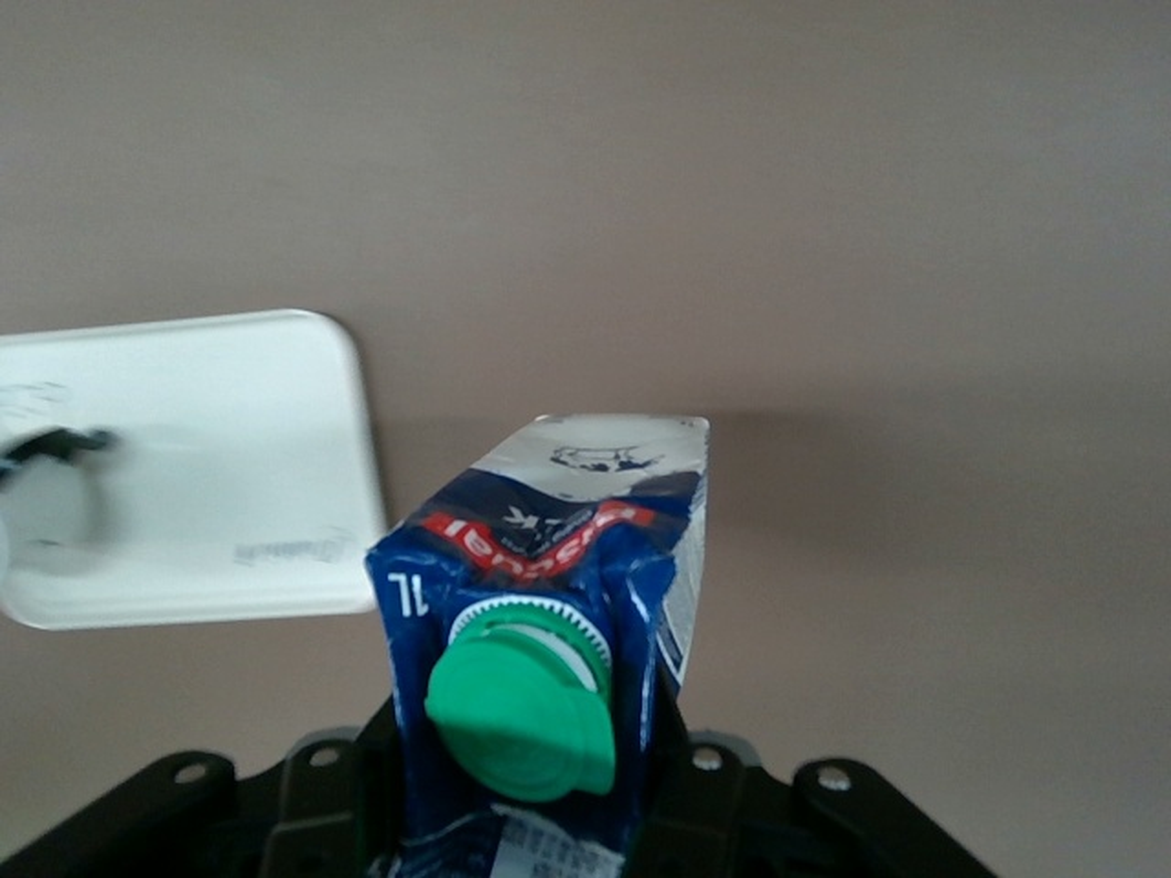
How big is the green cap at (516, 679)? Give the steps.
Physical size ~ 3.4 cm
Edge pixels: (511, 596), (524, 799)
Apparent size = sqrt((524 - 511)**2 + (799 - 596)**2) = 203 px
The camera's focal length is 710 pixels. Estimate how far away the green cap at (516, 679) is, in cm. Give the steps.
Depth = focal length * physical size / apparent size = 710 * 3.4 / 203 = 11.9 cm
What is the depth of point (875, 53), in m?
0.416
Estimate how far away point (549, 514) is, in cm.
15.8
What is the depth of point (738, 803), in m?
0.107
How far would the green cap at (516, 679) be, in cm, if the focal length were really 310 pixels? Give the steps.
Depth = focal length * physical size / apparent size = 310 * 3.4 / 203 = 5.2 cm
